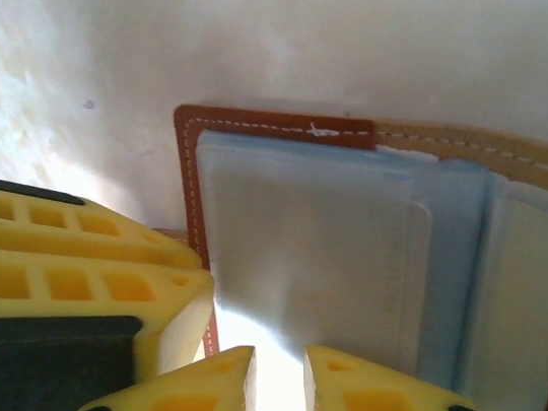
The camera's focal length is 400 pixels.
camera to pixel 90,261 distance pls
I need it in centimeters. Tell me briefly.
Along the camera's viewing axis, pixel 90,261 is 8.3 cm out.
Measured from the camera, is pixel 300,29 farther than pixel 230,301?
no
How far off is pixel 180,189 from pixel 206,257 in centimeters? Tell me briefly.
Pixel 206,257 and pixel 180,189 sit about 2.5 cm from each other.
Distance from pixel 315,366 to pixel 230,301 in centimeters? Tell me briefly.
Pixel 230,301 and pixel 315,366 sit about 4.1 cm from each other.
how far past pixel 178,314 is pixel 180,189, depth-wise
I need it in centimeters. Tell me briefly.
Behind pixel 178,314, at a greater camera distance, sits pixel 180,189, by 4.6 cm.
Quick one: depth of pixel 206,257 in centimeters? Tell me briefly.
In camera coordinates, pixel 206,257 has a depth of 11.6 cm.
